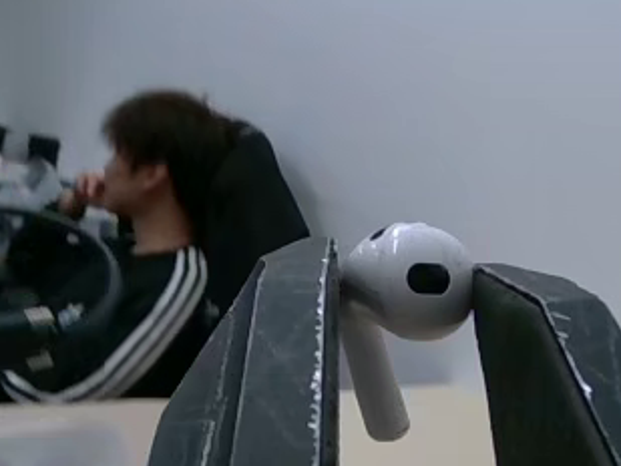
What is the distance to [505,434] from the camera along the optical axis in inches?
3.28

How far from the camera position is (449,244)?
0.102 metres

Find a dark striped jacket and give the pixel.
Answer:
[151,274]

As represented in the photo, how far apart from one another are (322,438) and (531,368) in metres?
0.025

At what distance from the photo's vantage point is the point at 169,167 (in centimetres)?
127.0

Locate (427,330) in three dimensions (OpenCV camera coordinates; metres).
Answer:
(0.015, 0.012, 0.100)

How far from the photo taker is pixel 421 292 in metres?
0.100

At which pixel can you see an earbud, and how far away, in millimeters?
[398, 298], 100 millimeters

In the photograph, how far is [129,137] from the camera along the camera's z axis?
126.8cm

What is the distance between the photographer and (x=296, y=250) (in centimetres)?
9.0

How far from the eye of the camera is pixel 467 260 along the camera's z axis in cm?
10.2

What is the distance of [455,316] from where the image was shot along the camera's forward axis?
10.0cm

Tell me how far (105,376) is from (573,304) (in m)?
1.040

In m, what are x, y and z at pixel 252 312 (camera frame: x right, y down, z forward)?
(-0.005, 0.007, 0.075)
